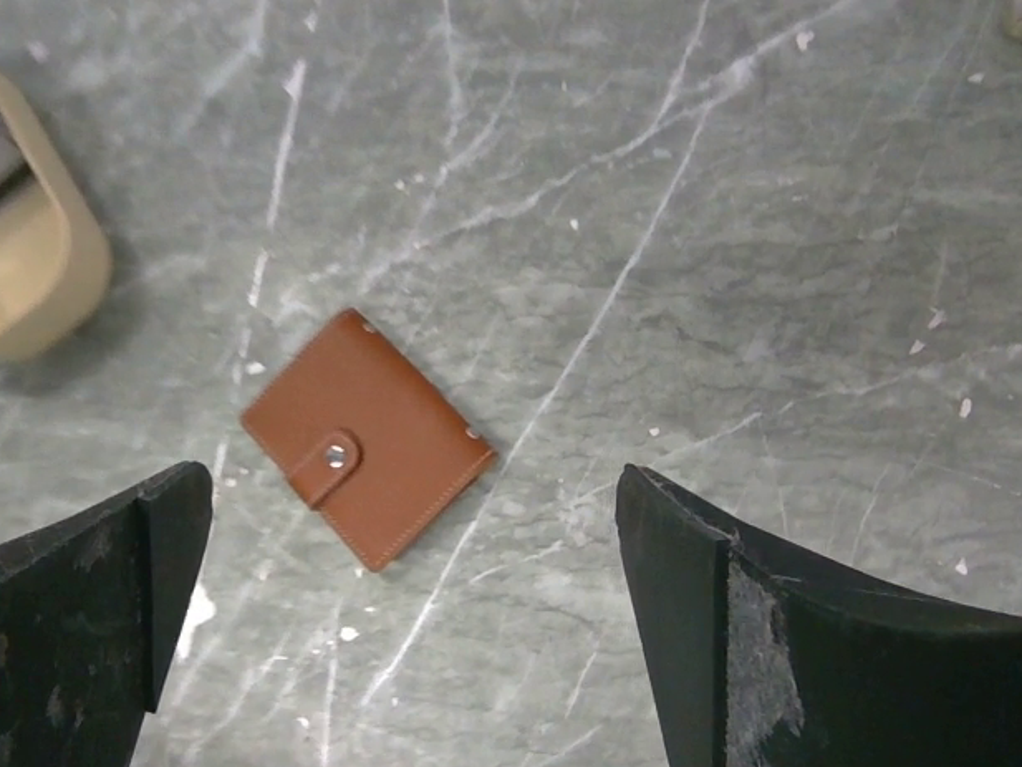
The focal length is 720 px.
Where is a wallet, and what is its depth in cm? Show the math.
Location: (375, 448)
Endpoints: (288, 364), (438, 514)
Size in the image = √((438 - 288)² + (514 - 364)²) = 212 px
Physical size ≈ 10.3 cm
Distance from the camera = focal length × physical size / size in the image = 720 × 10.3 / 212 = 35.0 cm
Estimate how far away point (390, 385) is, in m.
0.339
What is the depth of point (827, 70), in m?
0.341
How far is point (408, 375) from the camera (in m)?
0.340
